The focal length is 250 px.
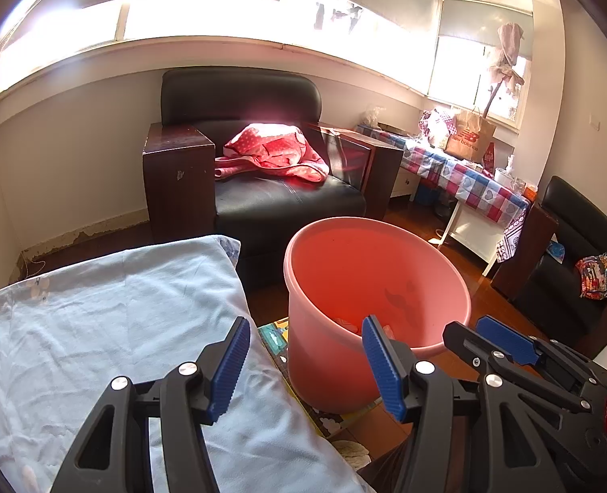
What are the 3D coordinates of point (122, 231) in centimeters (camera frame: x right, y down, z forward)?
(-99.4, -9.7, 109.5)

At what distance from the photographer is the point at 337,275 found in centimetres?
38.0

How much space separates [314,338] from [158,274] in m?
0.20

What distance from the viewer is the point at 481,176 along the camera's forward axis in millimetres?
1070

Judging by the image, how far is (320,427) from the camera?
30.9cm

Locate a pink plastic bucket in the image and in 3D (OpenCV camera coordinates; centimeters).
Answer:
(350, 275), at (7.5, 4.5, 38.8)

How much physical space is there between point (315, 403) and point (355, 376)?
149mm

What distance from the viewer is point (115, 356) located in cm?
16.6

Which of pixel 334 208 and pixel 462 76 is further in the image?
pixel 462 76

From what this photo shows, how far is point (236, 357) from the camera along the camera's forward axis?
9.2 cm

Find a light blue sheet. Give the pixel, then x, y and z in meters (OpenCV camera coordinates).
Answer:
[109,308], at (-0.217, 0.065, 0.207)

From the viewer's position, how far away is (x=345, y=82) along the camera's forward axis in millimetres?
1371

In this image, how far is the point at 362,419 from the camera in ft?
1.79

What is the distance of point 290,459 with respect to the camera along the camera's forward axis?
0.12m

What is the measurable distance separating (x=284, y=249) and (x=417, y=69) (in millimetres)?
2120

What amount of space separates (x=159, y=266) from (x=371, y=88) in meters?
1.84

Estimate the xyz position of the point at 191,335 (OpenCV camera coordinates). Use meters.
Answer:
(-0.108, 0.083, 0.208)

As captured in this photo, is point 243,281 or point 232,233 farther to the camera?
point 243,281

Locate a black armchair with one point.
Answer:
(270, 154)

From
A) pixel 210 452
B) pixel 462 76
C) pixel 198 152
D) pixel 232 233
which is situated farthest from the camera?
pixel 462 76
